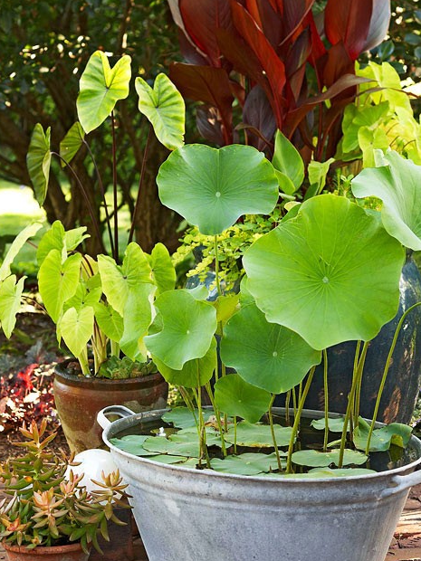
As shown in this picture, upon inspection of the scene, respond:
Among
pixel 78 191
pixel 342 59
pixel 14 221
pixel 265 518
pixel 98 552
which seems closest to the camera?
pixel 265 518

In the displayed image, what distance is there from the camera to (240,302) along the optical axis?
1940 mm

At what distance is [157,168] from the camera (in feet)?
13.9

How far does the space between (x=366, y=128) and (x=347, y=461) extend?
3.64 ft

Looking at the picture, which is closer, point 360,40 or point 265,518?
point 265,518

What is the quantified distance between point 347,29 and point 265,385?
147 cm

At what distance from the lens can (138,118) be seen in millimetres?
4516

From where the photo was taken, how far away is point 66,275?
2306 millimetres

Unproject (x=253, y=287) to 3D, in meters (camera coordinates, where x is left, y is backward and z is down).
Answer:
(-0.09, -1.67, 0.01)

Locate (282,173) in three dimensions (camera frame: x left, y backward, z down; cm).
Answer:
(-20, -223, -29)

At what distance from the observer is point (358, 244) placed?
169 centimetres

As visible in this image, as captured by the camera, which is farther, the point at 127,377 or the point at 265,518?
the point at 127,377

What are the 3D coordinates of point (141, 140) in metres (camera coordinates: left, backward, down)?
(0.38, -4.63, -0.78)

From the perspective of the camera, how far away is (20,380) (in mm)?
3225

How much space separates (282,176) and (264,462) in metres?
0.75

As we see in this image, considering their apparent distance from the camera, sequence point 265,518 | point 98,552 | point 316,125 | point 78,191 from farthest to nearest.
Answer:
1. point 78,191
2. point 316,125
3. point 98,552
4. point 265,518

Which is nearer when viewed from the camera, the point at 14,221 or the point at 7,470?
the point at 7,470

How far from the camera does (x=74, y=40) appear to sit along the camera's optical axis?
3.64m

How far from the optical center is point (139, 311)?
6.62ft

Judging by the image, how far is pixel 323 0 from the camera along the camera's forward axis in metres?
3.40

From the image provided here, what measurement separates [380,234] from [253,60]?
1179mm

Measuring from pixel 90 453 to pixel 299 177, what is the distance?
94 centimetres

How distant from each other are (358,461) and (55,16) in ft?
8.85
